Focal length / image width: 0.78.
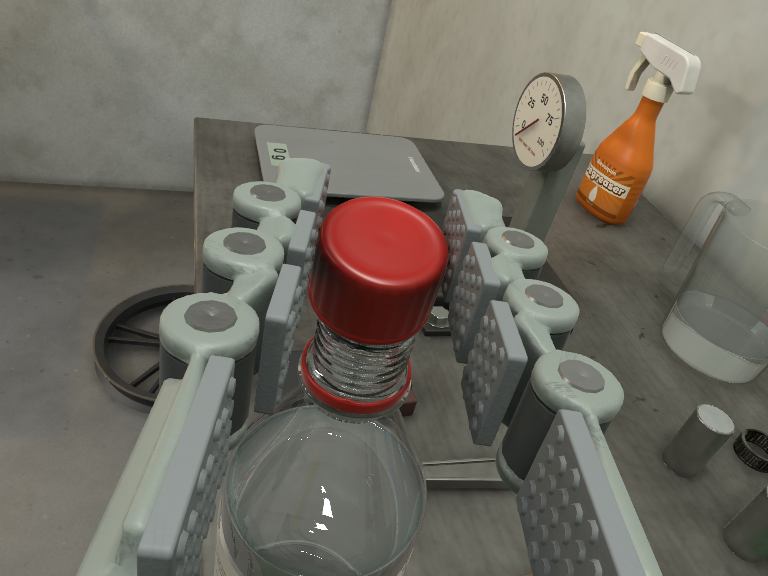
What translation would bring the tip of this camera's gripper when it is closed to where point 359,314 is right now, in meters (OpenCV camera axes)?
(-0.006, 0.017, -0.002)

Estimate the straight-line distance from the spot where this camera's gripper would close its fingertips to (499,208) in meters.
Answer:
0.032

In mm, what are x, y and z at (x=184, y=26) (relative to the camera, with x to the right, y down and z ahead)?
(-650, -853, 1960)

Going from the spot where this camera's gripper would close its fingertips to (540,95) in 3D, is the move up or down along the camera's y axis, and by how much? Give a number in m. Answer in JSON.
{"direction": "up", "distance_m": 0.165}

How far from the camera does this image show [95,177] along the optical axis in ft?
7.246

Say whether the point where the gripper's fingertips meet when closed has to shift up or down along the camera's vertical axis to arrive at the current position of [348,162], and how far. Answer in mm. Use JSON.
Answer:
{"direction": "up", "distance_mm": 146}

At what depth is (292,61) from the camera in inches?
83.22

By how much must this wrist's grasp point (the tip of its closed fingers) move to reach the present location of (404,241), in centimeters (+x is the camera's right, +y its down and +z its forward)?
(0.5, -0.1, 0.2)

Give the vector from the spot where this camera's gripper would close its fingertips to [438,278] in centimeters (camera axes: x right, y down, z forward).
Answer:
(1.3, 0.8, -0.2)

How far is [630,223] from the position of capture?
82.2 cm

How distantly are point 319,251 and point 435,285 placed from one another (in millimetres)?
30

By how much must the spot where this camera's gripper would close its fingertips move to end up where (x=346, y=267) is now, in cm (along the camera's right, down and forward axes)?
(-0.9, 0.5, -0.8)

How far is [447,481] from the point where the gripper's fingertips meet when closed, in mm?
305

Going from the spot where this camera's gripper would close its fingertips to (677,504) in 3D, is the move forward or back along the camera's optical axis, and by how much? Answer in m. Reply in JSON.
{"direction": "forward", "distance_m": 0.305}

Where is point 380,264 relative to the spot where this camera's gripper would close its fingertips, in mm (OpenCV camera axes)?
(-1, 5, -5)

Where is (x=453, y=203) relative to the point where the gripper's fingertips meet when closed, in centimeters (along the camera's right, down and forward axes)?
(1.8, -1.2, 0.9)

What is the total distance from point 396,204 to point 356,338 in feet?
0.122

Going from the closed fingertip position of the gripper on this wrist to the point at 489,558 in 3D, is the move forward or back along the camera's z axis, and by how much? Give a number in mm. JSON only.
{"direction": "forward", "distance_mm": 238}

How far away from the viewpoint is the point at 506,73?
131.6 cm

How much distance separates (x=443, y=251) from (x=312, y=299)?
36 millimetres
